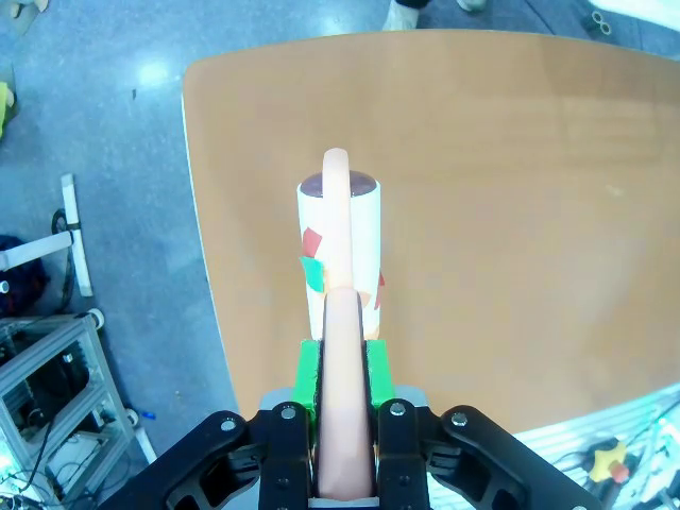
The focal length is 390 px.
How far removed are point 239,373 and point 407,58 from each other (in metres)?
0.47

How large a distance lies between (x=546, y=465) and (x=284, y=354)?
452 millimetres

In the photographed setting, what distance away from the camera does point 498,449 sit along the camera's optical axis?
0.08 m

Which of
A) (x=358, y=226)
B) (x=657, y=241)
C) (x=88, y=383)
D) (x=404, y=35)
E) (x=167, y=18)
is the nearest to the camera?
(x=358, y=226)

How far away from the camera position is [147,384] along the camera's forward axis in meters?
1.47

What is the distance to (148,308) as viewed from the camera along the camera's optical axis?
138.1 centimetres

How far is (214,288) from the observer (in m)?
0.49

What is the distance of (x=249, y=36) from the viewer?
1.14 metres

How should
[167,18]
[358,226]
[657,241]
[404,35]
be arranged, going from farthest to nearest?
[167,18] > [657,241] > [404,35] > [358,226]

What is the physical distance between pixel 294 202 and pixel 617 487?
3.192 ft

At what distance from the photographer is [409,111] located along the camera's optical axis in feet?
1.42

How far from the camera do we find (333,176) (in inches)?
6.21

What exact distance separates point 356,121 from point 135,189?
1141mm

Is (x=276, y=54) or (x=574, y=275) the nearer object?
(x=276, y=54)

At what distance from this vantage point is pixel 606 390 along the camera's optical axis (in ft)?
1.70

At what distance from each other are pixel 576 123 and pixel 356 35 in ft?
1.01

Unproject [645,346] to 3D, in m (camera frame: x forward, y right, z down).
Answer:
(0.498, 0.525, 0.147)

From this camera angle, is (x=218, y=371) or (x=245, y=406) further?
(x=218, y=371)

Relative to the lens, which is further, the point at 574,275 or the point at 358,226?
the point at 574,275

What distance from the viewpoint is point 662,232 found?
0.45 metres

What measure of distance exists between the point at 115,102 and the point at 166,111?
236 mm

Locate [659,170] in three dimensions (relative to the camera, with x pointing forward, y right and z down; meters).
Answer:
(0.430, 0.490, -0.139)

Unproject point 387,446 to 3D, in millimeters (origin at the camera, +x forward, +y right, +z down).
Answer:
(89, 12, 47)
